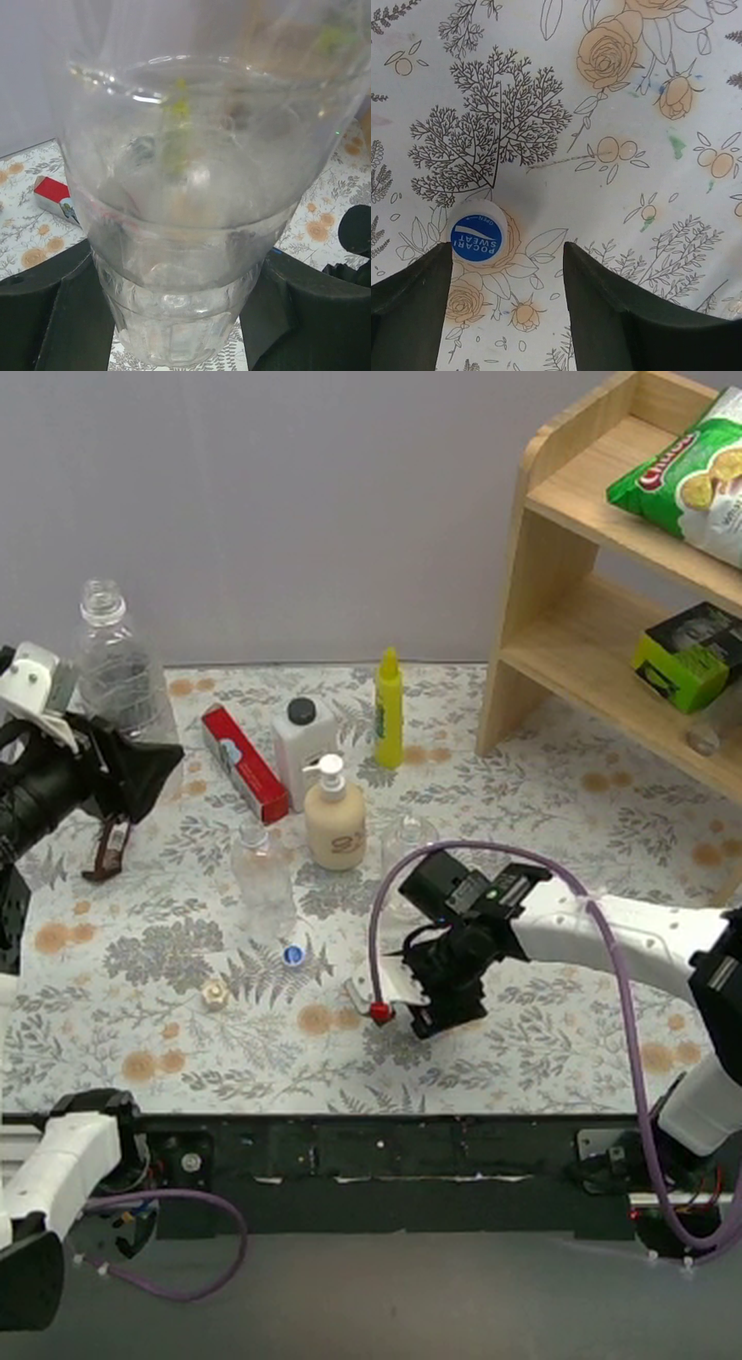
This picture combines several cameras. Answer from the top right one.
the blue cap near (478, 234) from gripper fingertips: 1.7 cm.
